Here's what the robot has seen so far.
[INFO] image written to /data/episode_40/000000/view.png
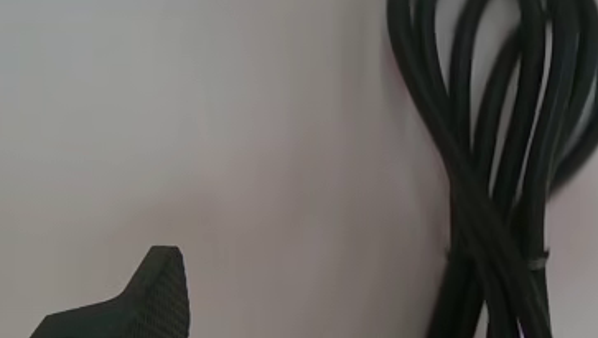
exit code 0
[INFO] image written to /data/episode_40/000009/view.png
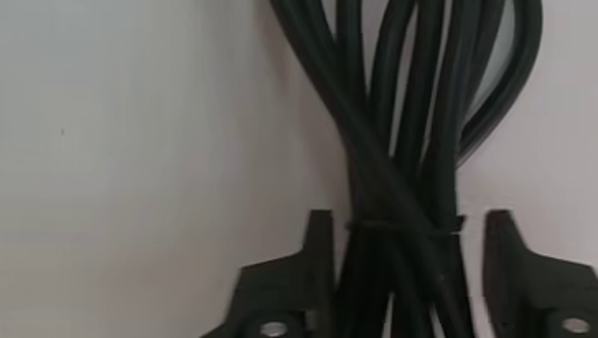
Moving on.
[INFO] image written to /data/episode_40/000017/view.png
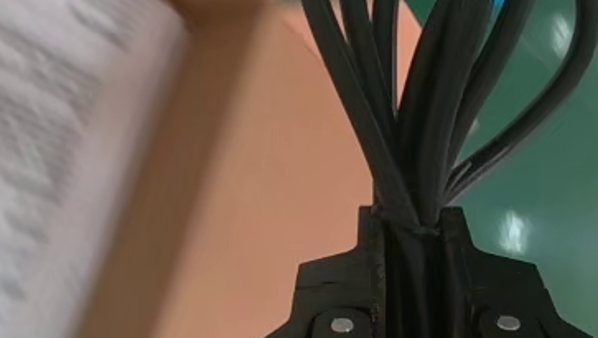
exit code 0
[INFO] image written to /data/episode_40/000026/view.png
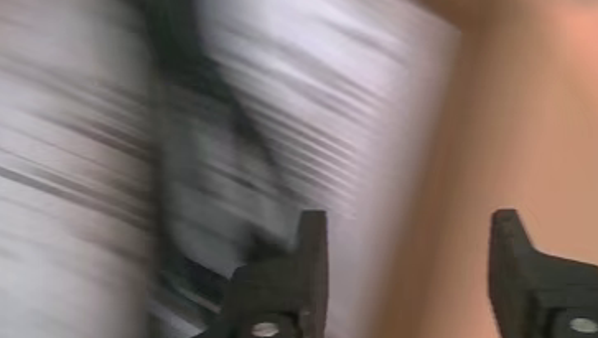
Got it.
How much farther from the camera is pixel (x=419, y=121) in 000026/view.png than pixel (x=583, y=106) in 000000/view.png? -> 0.097 m.
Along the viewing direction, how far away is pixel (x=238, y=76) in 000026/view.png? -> Around 0.246 m.
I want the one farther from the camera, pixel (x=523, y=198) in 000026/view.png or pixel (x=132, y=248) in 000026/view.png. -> Pixel (x=523, y=198) in 000026/view.png.
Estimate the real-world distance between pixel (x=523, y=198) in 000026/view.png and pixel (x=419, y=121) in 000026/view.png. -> Around 0.052 m.
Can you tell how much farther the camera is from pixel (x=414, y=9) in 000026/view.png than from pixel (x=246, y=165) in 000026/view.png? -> Around 0.047 m.
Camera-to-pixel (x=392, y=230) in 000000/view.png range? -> Around 0.198 m.
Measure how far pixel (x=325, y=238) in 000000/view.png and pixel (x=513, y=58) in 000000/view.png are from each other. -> Around 0.070 m.
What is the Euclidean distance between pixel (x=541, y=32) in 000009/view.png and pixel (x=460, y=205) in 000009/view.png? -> Around 0.045 m.
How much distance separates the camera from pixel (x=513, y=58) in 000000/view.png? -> Around 0.192 m.
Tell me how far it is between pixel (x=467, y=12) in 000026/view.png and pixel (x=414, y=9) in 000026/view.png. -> Around 0.021 m.
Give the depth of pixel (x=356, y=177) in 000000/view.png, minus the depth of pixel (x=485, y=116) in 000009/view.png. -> 0.027 m.
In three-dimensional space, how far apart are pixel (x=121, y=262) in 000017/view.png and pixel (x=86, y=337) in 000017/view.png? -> Around 0.029 m.
